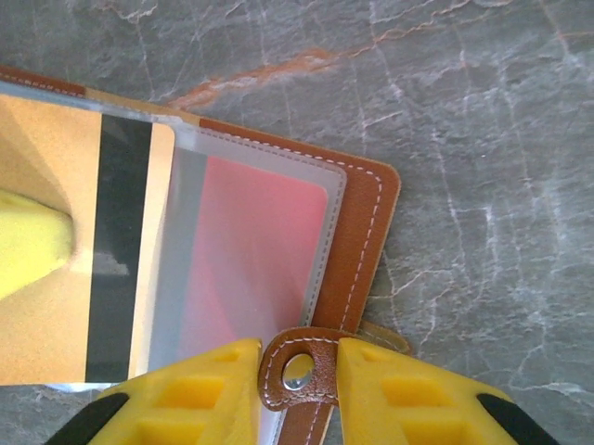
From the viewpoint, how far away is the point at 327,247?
0.313 ft

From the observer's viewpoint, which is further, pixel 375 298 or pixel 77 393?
pixel 77 393

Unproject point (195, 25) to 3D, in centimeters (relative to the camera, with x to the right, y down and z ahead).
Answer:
(-3.0, -5.5, 10.2)

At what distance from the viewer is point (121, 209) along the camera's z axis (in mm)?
106

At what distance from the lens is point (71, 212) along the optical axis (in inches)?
4.06

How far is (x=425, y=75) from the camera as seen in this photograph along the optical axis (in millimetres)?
84

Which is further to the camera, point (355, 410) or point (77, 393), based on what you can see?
point (77, 393)

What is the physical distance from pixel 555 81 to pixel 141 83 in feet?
0.358

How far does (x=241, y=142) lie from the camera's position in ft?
0.327

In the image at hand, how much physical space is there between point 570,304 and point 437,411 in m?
0.046

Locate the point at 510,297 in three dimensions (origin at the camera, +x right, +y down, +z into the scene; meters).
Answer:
(0.050, 0.018, 0.085)

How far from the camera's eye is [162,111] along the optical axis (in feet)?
0.350

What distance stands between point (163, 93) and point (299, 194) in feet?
0.172

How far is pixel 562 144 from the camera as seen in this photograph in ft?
0.254

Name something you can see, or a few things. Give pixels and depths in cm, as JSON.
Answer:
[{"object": "card holder", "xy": [367, 223], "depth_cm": 9.2}]

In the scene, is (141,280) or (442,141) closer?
(442,141)

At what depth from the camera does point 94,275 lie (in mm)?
109

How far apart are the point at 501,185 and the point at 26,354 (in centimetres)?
14.1
